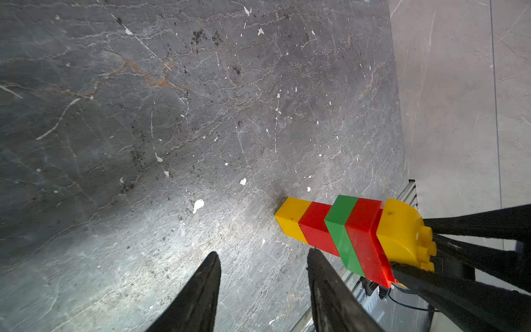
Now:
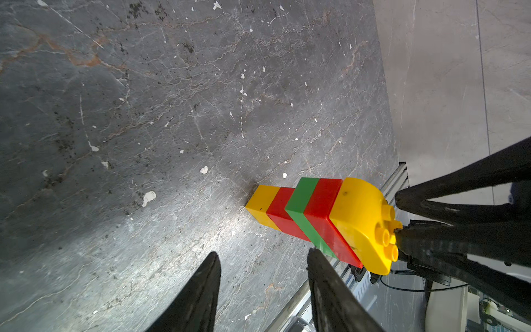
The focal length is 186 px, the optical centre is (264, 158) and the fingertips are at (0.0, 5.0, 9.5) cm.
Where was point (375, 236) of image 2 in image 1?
[416, 253]
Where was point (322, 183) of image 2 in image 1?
[362, 202]
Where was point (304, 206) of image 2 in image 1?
[345, 221]
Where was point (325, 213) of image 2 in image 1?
[368, 228]
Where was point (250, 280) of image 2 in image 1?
[275, 288]
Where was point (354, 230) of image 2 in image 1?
[399, 246]
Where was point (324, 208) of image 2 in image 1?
[366, 224]
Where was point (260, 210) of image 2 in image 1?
[292, 220]
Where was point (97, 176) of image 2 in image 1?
[160, 184]
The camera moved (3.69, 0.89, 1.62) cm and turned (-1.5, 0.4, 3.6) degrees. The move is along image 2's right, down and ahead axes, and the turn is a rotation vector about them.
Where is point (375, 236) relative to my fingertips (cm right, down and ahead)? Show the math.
Same point in image 1: (416, 253)
Lens distortion: small
Without the rotation = (416, 253) rotated by (1.5, -0.4, -3.6) degrees = (417, 237)
Shift in x = 417 − 375 = 42 px
Pixels from centre = 417 − 264 = 153 px
Depth = (focal length × move right − pixels from centre × move ahead) ÷ shift = (186 × 3.69 − 153 × 1.62) ÷ 42 = (686.34 − 247.86) ÷ 42 = 438.48 ÷ 42 = 10.4 cm
Right of the camera ≈ 6.2 cm
Down from the camera ≈ 4.1 cm
Offset = (right, down, depth) − fingertips = (6.2, 4.1, 10.4) − (0.0, 5.0, 9.5) = (6.2, -0.9, 0.9) cm
If I closed now, would that point be between the fingertips? no
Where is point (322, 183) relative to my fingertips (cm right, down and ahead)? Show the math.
Same point in image 1: (362, 202)
Lens distortion: small
Without the rotation = (362, 202) rotated by (1.5, -0.4, -3.6) degrees = (362, 191)
Shift in x = 362 − 322 = 40 px
Pixels from centre = 362 − 264 = 98 px
Depth = (focal length × move right − pixels from centre × move ahead) ÷ shift = (186 × 3.69 − 98 × 1.62) ÷ 40 = (686.34 − 158.76) ÷ 40 = 527.58 ÷ 40 = 13.2 cm
Right of the camera ≈ 4.1 cm
Down from the camera ≈ 1.6 cm
Offset = (right, down, depth) − fingertips = (4.1, 1.6, 13.2) − (0.0, 5.0, 9.5) = (4.1, -3.4, 3.7) cm
If I closed now, would that point be between the fingertips? no
